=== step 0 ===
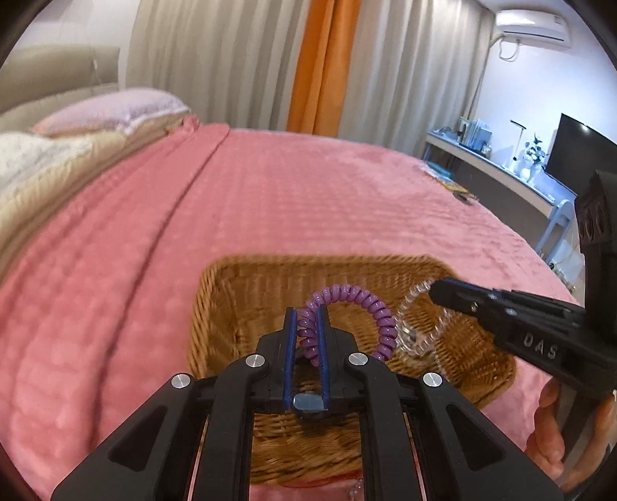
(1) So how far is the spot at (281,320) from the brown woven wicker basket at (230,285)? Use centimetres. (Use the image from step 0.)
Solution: 6.3
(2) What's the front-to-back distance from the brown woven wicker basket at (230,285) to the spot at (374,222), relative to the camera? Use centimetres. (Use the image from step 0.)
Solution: 24.4
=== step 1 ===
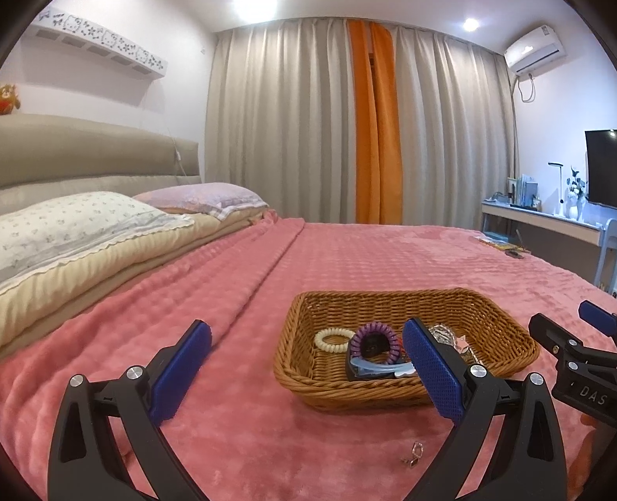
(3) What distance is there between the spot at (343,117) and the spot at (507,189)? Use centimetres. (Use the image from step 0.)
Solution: 143.8
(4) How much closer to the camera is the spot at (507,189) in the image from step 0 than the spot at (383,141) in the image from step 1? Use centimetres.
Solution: 53.4
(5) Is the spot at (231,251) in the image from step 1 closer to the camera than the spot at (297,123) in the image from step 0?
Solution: yes
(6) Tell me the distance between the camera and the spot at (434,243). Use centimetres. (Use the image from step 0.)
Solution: 44.0
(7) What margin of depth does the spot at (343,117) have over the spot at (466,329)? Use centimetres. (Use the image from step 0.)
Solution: 151.6
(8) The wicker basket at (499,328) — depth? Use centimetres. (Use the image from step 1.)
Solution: 22.9
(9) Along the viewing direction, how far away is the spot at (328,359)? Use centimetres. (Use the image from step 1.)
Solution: 26.8
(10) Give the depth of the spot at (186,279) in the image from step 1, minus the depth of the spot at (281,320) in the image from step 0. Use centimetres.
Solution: 23.3
